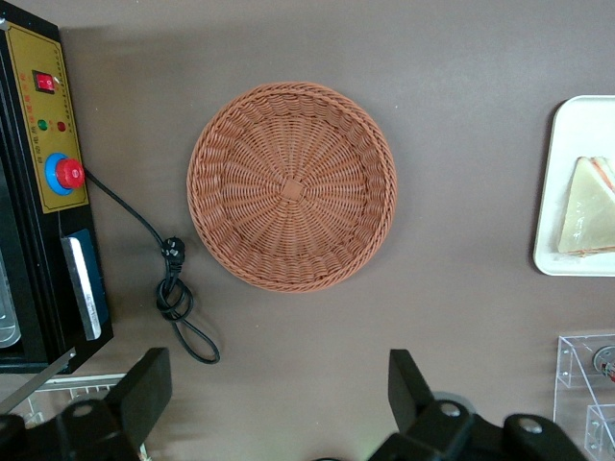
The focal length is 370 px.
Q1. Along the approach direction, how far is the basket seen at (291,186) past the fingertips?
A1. 0.406 m.

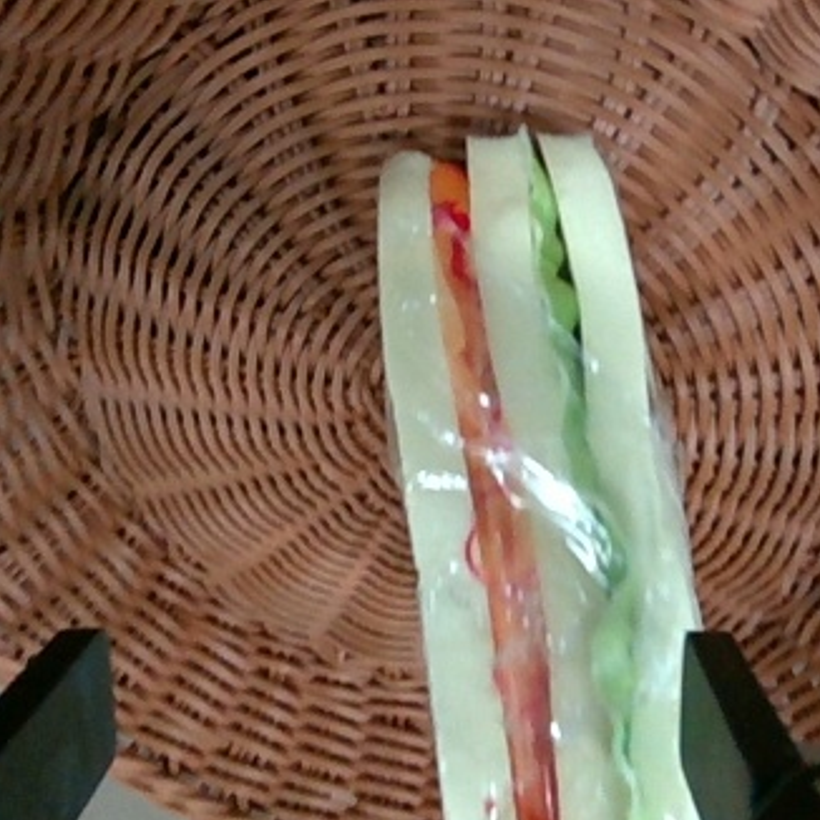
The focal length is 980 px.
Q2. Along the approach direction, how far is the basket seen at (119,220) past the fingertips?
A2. 0.091 m.

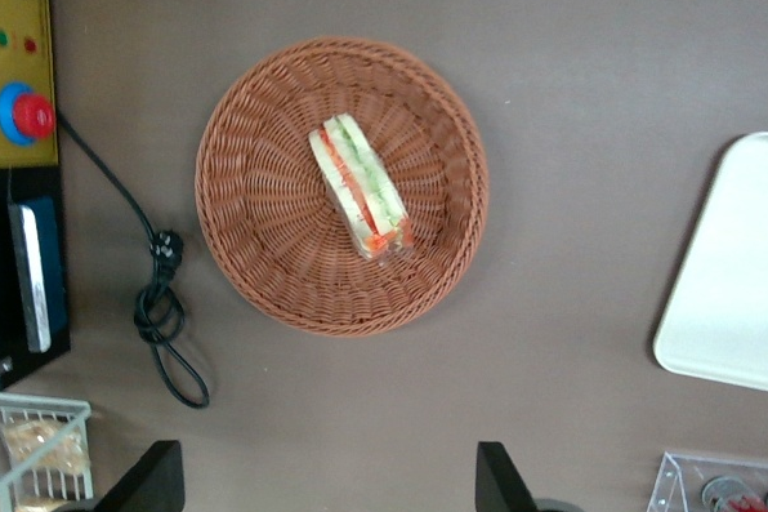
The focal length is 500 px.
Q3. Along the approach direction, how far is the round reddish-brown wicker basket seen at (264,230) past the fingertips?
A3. 0.405 m.

